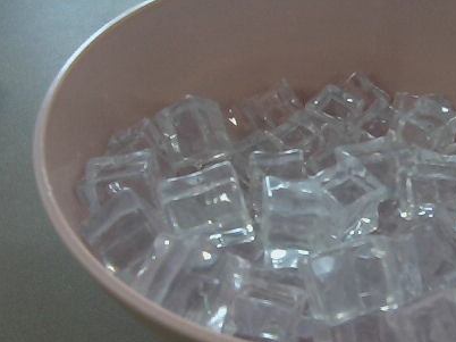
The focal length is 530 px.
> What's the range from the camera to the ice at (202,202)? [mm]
about 192 mm
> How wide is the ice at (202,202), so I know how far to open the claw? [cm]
about 2.8 cm
